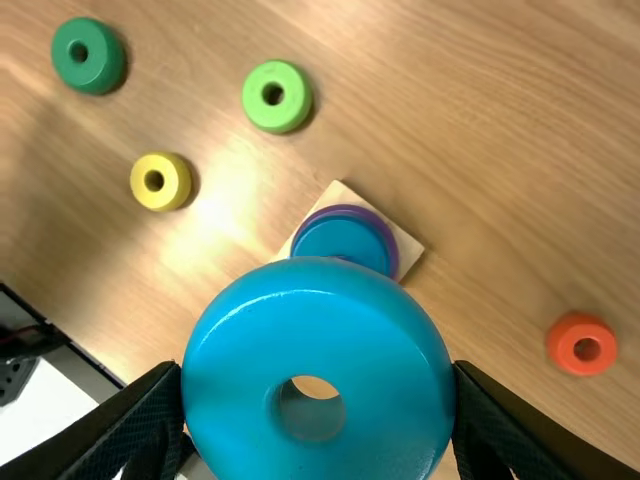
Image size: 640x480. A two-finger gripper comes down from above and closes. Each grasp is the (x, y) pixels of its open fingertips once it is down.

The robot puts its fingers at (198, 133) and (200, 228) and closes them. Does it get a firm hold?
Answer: No

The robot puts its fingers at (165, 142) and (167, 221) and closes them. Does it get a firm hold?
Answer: Yes

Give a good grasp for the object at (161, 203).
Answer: [[165, 223], [166, 141]]

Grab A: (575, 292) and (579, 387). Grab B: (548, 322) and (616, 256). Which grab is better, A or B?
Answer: A

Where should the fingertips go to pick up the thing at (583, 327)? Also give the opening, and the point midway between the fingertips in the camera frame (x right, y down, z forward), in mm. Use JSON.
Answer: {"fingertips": [[544, 370], [608, 306]], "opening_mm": 64, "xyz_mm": [191, 71, 280]}

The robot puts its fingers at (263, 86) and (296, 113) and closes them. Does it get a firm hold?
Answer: No

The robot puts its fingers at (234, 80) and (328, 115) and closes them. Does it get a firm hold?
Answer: Yes

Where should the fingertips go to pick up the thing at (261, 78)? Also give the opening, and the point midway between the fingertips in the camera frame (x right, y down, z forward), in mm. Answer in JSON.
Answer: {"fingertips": [[250, 138], [311, 62]], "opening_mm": 73, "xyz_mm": [-26, -108, 298]}

